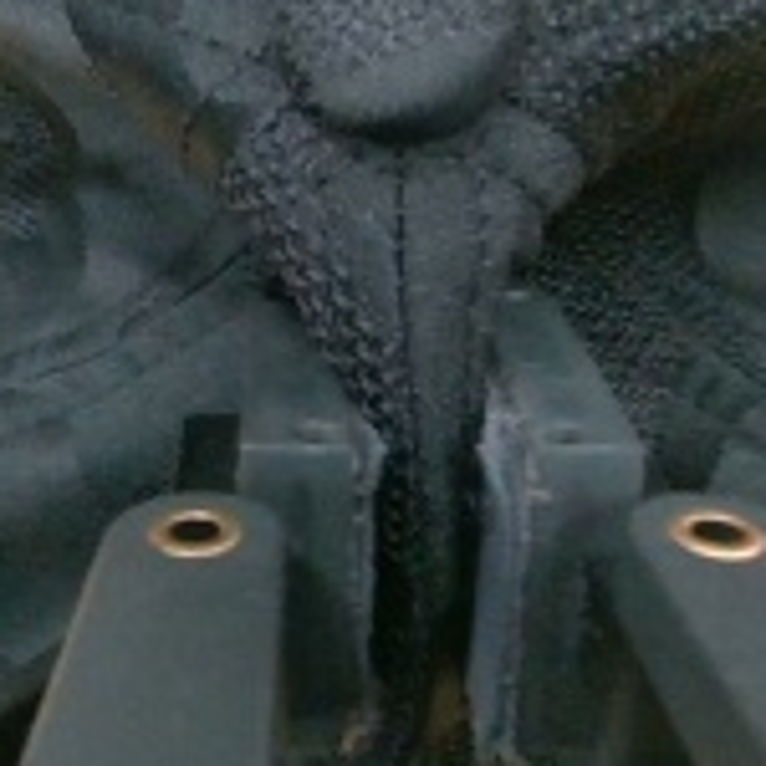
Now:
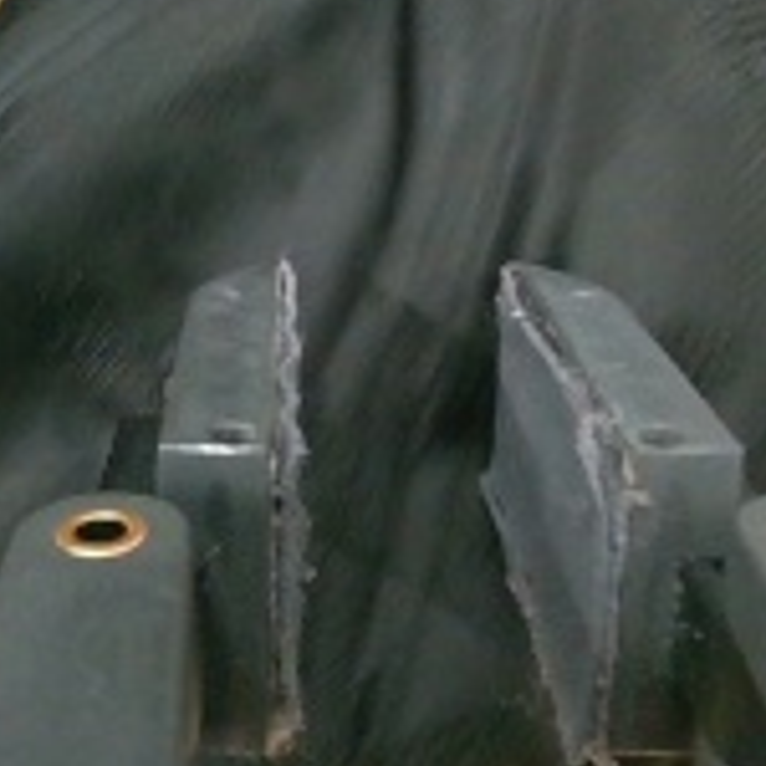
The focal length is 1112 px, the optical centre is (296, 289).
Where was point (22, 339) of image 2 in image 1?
moved
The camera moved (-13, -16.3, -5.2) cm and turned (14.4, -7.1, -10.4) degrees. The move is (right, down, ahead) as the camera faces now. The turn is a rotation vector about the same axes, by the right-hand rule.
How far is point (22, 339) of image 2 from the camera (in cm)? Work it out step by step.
In image 1: it moved, so can't triangulate
Estimated depth ≈ 13.8 cm
